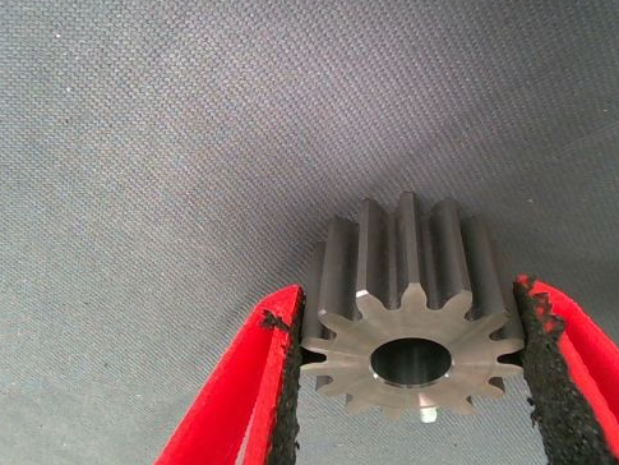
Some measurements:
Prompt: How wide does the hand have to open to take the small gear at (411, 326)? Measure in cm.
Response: Maybe 4 cm.

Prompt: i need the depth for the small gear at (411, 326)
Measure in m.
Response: Its depth is about 0.08 m.

